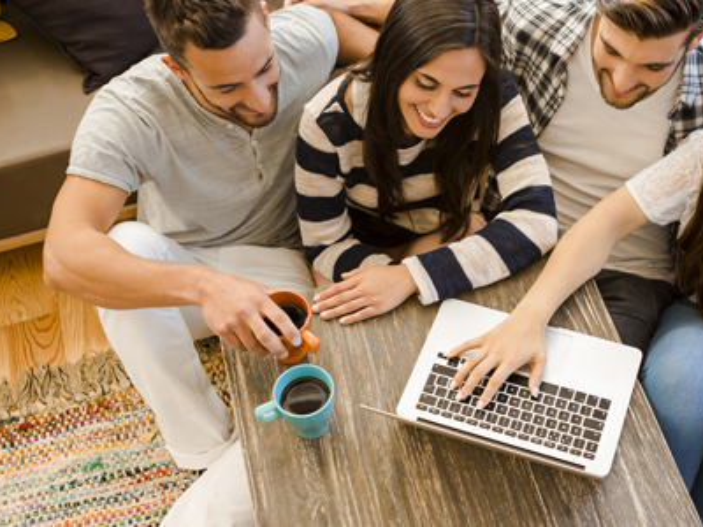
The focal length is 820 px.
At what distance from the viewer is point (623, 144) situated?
151 cm

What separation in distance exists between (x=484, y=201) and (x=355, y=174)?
275mm

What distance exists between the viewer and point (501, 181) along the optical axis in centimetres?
140

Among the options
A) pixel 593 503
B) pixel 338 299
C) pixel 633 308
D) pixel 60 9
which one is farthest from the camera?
pixel 60 9

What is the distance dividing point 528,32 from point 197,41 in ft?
2.14

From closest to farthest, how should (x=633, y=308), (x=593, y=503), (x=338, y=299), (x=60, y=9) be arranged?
1. (x=593, y=503)
2. (x=338, y=299)
3. (x=633, y=308)
4. (x=60, y=9)

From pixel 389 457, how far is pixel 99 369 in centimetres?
117

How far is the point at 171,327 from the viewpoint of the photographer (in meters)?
1.50

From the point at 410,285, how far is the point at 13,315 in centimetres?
135

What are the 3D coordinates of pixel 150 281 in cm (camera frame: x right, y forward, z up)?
(-29, 131, -3)

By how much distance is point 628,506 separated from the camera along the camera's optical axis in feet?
3.27

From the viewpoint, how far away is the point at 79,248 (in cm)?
134

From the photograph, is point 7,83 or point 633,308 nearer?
point 633,308

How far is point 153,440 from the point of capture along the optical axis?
1.94m

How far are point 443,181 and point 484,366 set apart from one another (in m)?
0.46

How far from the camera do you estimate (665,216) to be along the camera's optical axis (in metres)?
1.35

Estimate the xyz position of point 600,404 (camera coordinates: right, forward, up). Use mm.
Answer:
(340, 1085, -195)

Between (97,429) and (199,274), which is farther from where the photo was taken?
(97,429)

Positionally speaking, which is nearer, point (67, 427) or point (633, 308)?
point (633, 308)

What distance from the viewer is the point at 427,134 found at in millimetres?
1344

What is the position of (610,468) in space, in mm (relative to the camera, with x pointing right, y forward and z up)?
(337, 1031, -268)

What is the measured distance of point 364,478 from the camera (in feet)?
3.51

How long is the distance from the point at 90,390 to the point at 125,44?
0.79 m
